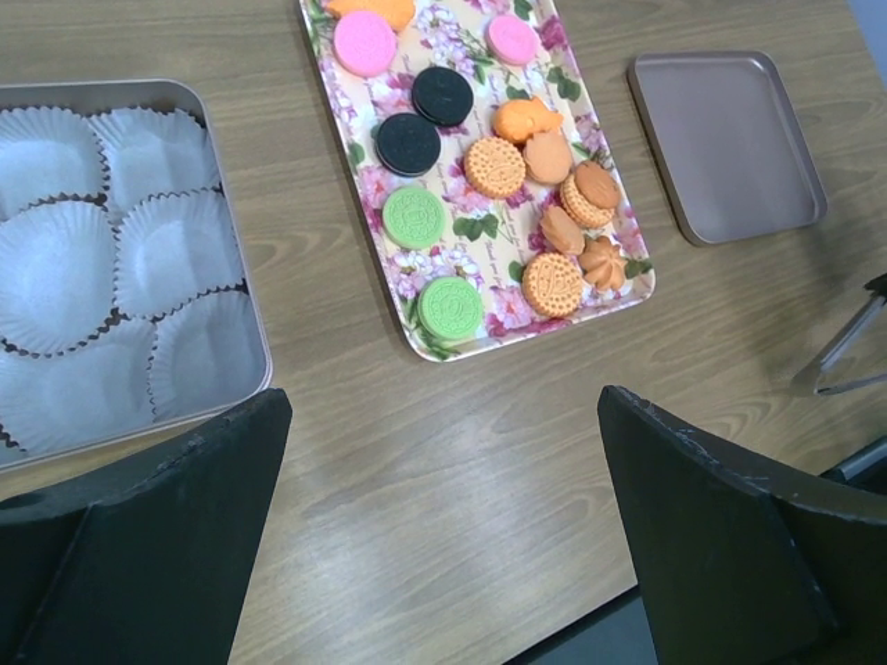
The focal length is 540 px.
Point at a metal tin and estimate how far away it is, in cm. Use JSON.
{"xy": [740, 179], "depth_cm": 50.8}
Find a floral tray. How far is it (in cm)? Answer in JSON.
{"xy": [491, 238], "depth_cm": 39.8}
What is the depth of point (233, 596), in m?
0.113
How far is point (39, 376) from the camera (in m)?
0.270
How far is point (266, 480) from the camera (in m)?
0.134
